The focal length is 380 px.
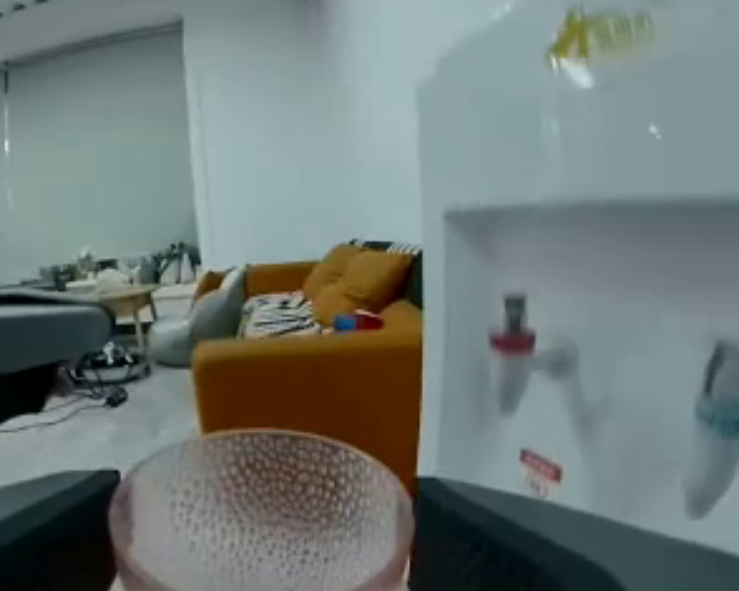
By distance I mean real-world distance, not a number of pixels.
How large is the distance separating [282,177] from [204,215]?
0.64 m

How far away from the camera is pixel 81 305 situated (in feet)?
0.54

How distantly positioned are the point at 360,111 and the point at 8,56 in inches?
119.18

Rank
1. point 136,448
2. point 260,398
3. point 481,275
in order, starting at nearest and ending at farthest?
1. point 481,275
2. point 260,398
3. point 136,448

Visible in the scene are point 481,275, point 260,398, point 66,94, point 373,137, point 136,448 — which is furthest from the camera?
point 66,94

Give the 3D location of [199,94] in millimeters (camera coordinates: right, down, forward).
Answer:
(-1178, -1500, 2394)

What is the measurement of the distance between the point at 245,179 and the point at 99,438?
1993 mm

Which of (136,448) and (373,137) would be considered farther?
(373,137)

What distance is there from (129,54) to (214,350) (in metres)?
3.16

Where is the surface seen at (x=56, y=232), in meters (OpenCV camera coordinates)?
(-2.536, -0.533, 2.419)

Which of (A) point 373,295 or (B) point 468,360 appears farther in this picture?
(A) point 373,295

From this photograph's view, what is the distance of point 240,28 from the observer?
7.803 ft

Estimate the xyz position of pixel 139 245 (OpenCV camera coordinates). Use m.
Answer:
(-1.806, -0.409, 2.635)

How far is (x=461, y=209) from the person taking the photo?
0.25 metres

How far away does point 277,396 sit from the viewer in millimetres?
609

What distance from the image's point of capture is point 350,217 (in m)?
2.34

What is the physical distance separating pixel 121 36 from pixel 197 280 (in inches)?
85.37

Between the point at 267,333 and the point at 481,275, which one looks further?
the point at 267,333

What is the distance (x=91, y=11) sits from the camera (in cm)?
202.9

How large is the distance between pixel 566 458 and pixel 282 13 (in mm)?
3212

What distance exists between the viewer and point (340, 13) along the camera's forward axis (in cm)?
190.0

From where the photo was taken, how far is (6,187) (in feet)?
7.28

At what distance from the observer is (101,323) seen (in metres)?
0.17
